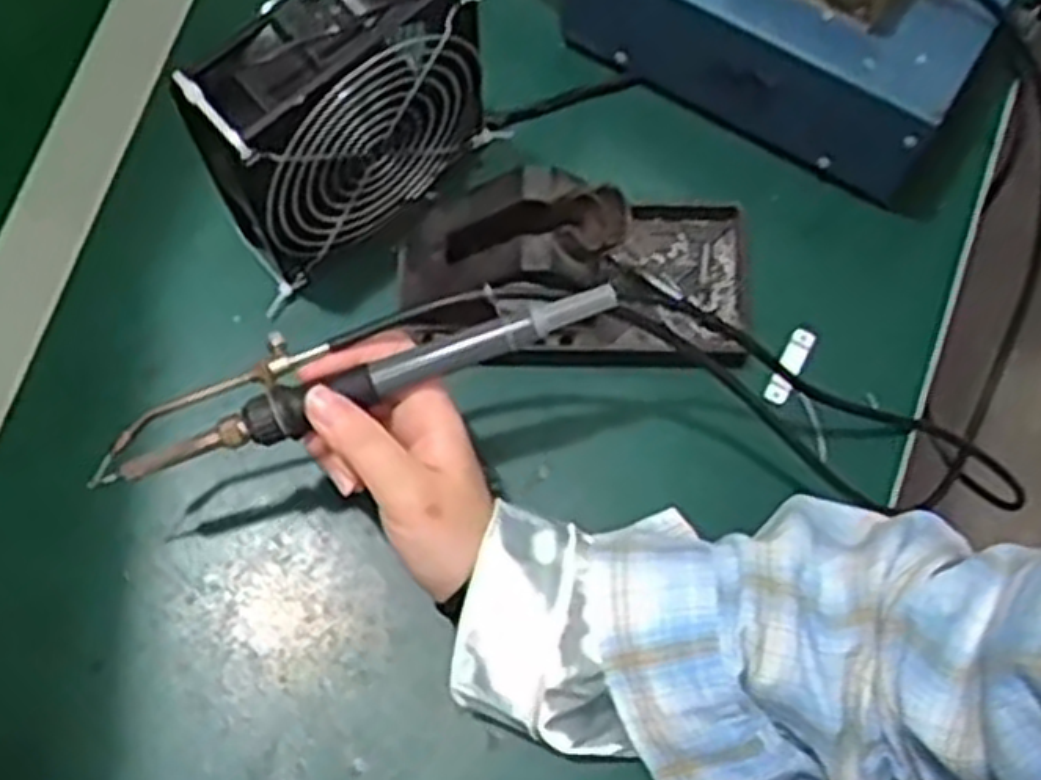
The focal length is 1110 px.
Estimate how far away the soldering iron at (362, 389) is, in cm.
43.4
